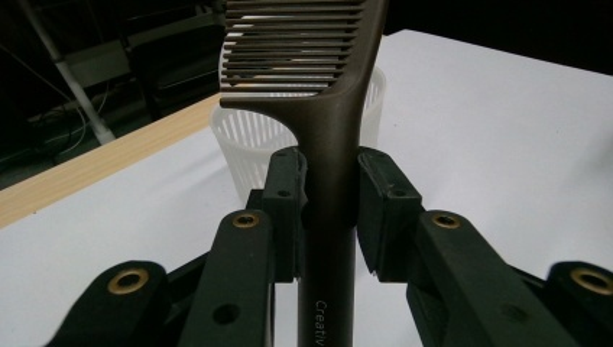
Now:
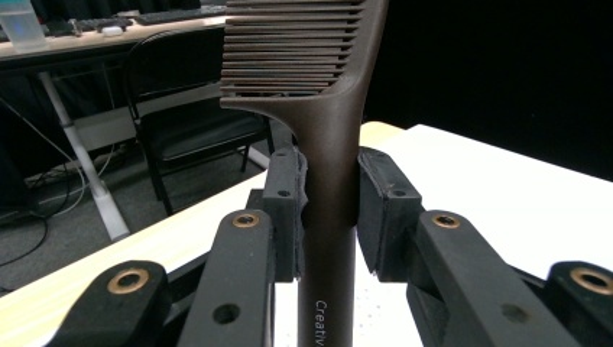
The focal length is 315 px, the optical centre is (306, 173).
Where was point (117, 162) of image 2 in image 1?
[115, 100]
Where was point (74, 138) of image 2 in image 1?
[67, 74]
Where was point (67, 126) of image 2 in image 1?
[58, 61]
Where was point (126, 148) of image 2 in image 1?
[122, 87]
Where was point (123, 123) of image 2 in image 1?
[116, 58]
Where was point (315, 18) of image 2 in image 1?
moved
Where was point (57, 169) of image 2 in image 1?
[56, 110]
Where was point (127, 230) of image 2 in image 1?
hidden
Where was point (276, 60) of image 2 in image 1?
moved
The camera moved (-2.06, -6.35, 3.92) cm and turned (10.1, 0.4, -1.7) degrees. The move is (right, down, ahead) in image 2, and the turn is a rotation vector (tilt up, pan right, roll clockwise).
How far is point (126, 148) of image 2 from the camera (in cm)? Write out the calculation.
Same point in image 1: (122, 87)
Lens distortion: small
Without the rotation = (122, 87) rotated by (-10.1, -0.4, 1.7) degrees = (127, 139)
Disparity in y = 139 - 148 = -9 px, too small to triangulate
Estimated depth: about 182.4 cm
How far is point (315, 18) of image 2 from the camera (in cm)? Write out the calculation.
Same point in image 1: it moved, so can't triangulate
Estimated depth: about 9.7 cm
